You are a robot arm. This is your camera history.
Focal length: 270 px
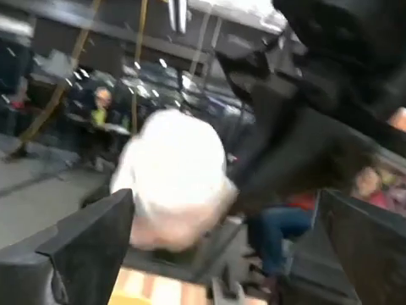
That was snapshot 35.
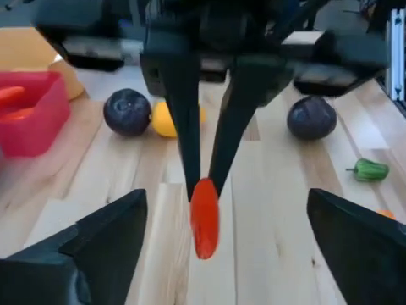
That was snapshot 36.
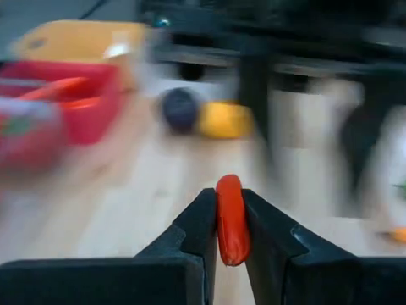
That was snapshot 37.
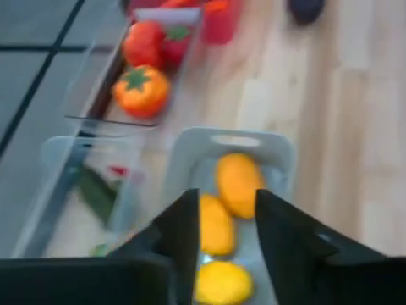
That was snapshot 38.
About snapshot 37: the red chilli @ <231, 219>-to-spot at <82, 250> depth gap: 0.20 m
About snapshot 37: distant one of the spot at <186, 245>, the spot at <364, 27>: the spot at <364, 27>
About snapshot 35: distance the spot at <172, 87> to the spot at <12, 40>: 2.25 m
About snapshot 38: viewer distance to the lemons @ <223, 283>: 0.28 m
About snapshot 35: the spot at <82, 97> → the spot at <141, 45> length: 1.12 m
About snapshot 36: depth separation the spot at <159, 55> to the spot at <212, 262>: 0.13 m
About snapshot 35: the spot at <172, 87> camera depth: 4.01 m
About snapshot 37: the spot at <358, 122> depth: 0.16 m
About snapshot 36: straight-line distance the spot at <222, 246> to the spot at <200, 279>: 0.04 m
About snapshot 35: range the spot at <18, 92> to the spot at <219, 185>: 4.52 m
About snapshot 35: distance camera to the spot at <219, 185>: 0.13 m
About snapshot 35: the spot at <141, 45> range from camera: 4.00 m
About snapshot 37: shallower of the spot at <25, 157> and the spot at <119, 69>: the spot at <25, 157>
